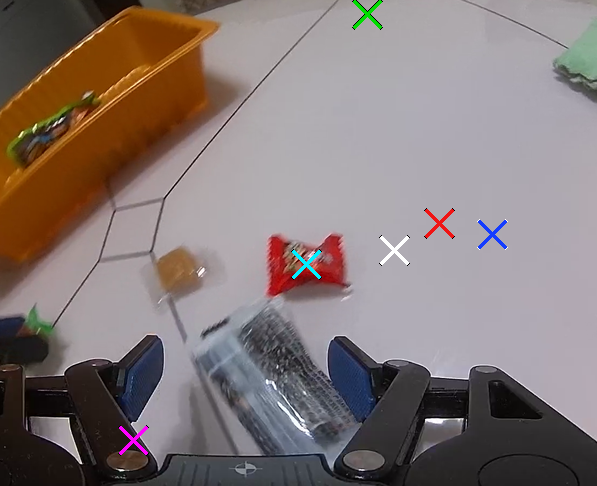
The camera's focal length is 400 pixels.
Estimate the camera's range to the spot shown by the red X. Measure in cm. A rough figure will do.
21 centimetres

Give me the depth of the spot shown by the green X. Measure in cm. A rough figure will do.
35 centimetres

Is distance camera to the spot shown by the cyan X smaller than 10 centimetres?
No

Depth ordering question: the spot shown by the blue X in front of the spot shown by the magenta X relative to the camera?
No

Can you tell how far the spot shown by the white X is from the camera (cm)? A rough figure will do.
20 centimetres

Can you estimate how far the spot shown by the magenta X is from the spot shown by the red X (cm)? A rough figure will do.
18 centimetres

